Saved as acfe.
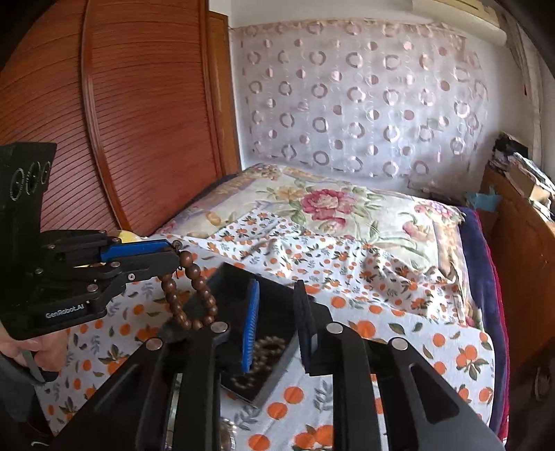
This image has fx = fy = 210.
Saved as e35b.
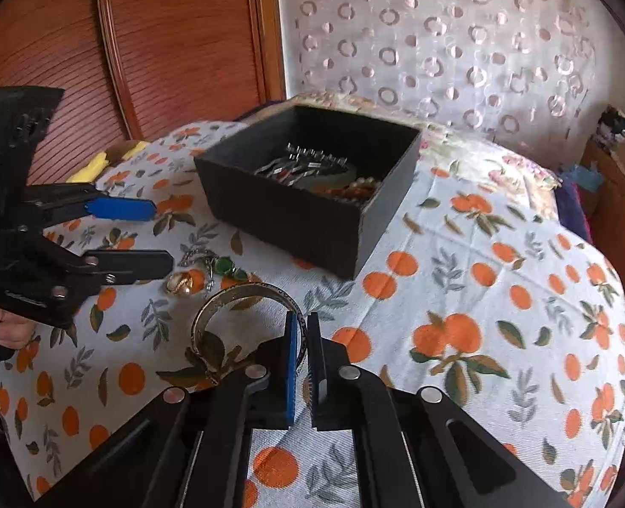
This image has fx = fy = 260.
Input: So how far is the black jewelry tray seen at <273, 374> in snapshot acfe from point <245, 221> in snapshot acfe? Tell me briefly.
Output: Estimated: 791 millimetres.
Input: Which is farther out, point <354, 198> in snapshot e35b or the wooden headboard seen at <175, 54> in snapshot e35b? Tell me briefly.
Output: The wooden headboard seen at <175, 54> in snapshot e35b, it's more distant.
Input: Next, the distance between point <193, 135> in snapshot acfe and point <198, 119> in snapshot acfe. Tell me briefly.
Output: Roughly 99 millimetres in a straight line.
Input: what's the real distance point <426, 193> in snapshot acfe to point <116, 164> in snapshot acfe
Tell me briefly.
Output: My estimate is 2194 millimetres.
